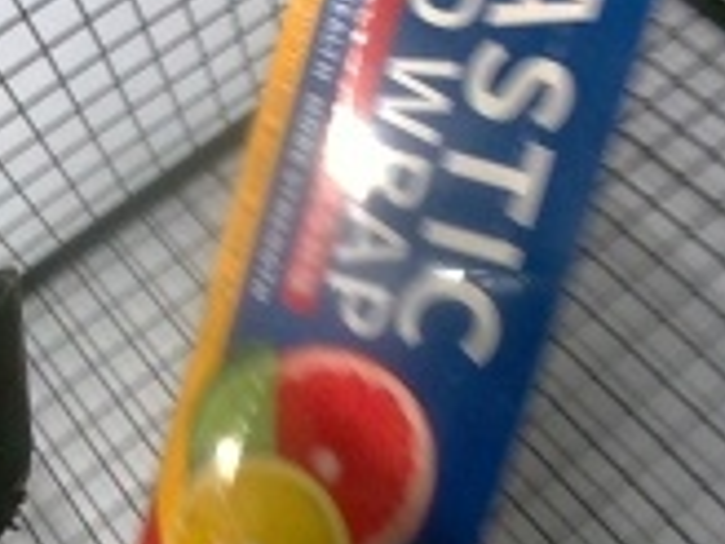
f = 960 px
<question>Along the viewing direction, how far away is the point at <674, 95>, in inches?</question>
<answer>It's about 11.6 inches away.</answer>
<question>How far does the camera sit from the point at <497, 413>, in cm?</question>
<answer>The point at <497, 413> sits about 14.1 centimeters away.</answer>
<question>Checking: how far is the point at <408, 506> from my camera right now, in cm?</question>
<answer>Somewhere near 14.2 centimeters.</answer>
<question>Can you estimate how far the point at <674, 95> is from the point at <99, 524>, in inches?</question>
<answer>~8.2 inches</answer>
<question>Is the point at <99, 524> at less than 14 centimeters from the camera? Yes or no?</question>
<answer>no</answer>
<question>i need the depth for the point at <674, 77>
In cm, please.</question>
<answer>Its depth is about 29.8 centimeters.</answer>
